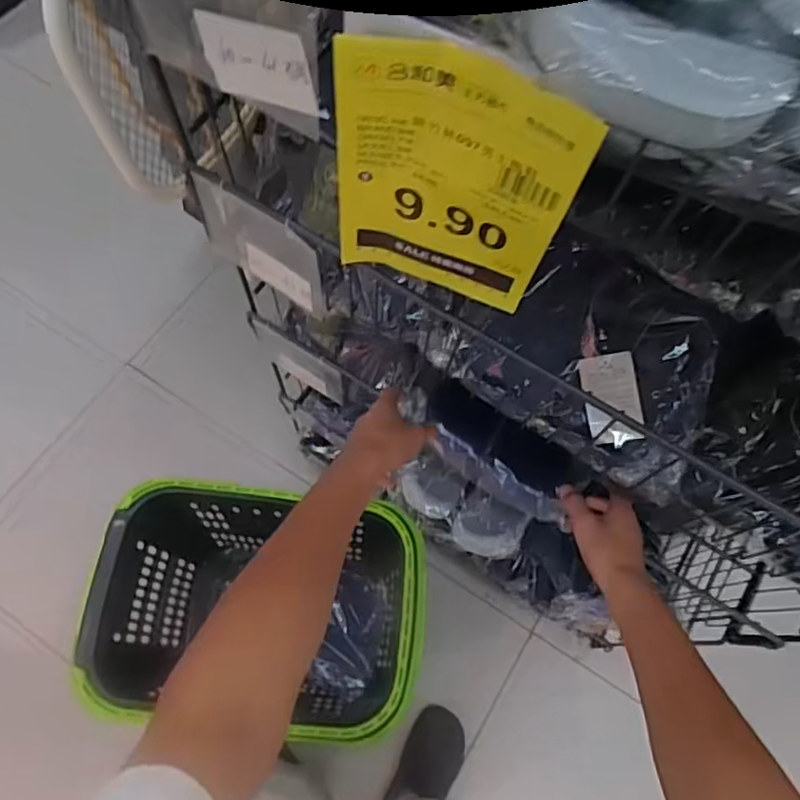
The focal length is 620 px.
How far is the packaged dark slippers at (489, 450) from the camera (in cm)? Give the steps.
Edges: (400, 408), (563, 514)
True size ≈ 23.1 cm
Apparent size = √((563 − 400)² + (514 − 408)²) = 194 px
Depth = focal length × true size / apparent size = 620 × 23.1 / 194 = 73.8 cm
